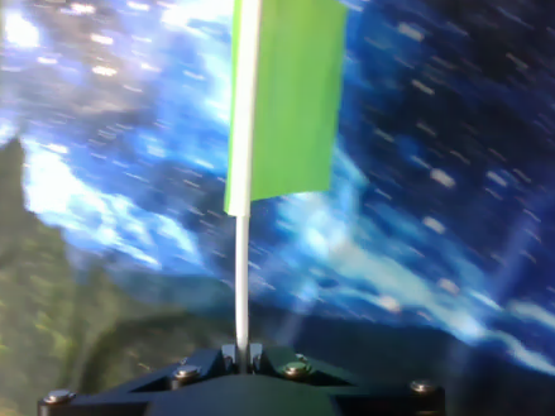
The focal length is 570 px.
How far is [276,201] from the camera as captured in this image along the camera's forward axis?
0.477 m

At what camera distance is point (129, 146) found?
49.4cm

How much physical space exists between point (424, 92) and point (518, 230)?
127mm

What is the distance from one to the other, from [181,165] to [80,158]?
0.317ft

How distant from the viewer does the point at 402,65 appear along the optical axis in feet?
1.423

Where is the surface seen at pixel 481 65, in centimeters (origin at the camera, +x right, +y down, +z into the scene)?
(14.8, -10.4, 42.4)

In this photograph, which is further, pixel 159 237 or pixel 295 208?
pixel 159 237

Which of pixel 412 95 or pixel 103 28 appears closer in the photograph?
pixel 412 95

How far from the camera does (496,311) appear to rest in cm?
46.0

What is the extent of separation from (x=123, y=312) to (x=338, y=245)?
21.4 centimetres

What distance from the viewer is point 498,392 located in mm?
474

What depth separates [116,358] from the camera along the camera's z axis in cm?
54.4

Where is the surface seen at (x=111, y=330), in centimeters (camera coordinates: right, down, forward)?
(-15.7, 11.6, 53.9)

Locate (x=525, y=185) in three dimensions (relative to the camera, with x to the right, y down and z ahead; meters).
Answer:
(0.184, -0.017, 0.435)

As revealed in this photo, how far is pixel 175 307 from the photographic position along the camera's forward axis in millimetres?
519

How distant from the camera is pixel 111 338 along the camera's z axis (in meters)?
0.541

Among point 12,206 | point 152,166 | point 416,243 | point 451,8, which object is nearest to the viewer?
point 451,8

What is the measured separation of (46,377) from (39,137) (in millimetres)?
241

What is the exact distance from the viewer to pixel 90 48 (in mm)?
482

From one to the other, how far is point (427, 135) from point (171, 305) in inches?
10.54

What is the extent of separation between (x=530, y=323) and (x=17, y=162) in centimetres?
46.1

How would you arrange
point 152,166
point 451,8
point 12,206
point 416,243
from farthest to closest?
1. point 12,206
2. point 152,166
3. point 416,243
4. point 451,8

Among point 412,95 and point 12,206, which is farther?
point 12,206
